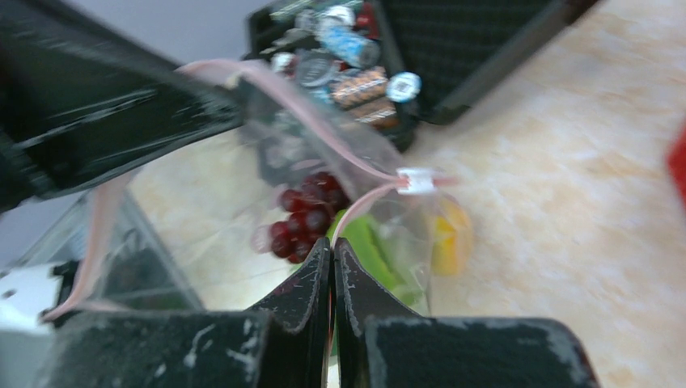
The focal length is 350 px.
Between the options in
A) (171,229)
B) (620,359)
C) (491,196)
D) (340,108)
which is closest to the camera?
(620,359)

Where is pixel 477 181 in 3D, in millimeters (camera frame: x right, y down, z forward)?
(160, -18, 416)

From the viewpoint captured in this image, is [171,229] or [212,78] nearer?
[212,78]

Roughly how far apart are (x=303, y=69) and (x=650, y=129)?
417 mm

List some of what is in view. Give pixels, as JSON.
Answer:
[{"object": "white slider", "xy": [416, 180]}]

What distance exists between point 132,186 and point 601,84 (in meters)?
0.718

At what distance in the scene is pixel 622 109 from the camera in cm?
39.2

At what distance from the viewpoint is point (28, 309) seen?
33.8 cm

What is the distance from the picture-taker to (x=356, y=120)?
15.50 inches

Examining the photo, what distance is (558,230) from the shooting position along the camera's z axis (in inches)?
14.50

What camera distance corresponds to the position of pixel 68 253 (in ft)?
1.958

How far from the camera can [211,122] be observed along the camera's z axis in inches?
5.75

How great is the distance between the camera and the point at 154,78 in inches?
5.09

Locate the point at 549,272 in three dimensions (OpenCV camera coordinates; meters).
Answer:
(0.213, 0.078, 0.357)

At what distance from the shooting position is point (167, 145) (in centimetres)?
14.5

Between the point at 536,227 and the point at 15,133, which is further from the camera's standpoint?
the point at 536,227

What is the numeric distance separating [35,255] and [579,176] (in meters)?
0.862

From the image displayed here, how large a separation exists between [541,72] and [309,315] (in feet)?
1.595
